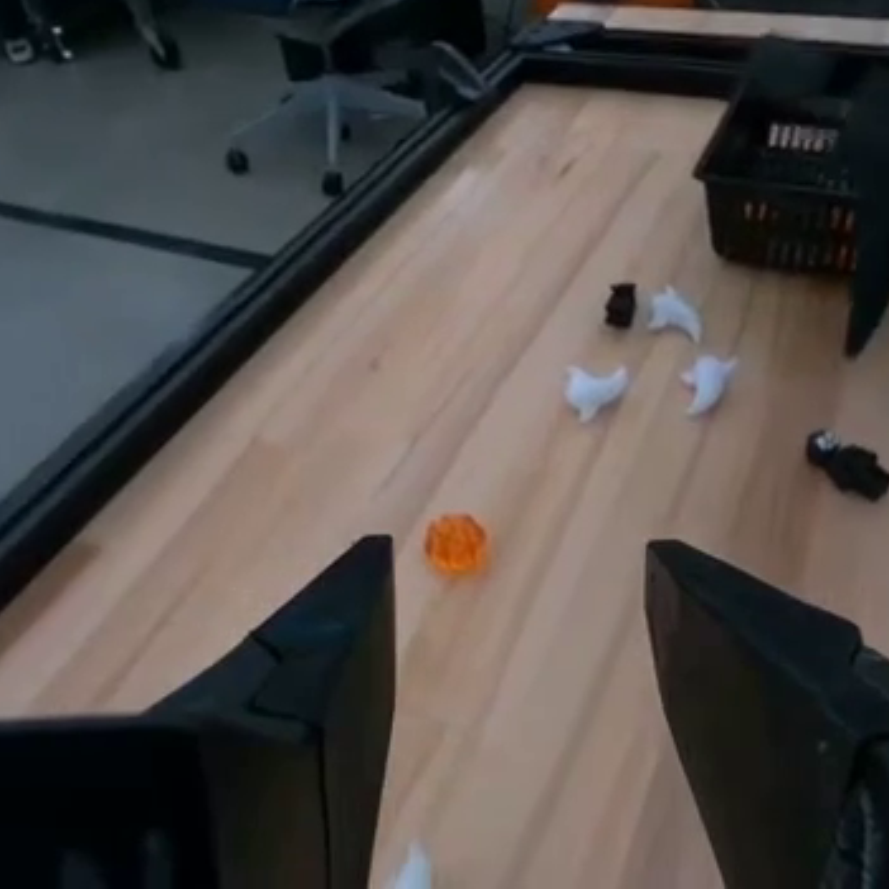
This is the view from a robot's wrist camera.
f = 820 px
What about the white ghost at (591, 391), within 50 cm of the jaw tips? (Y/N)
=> Y
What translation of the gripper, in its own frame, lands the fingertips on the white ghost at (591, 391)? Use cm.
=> 3.7 cm to the right, 4.8 cm down and 25.1 cm forward
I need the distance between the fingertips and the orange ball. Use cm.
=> 20.2 cm
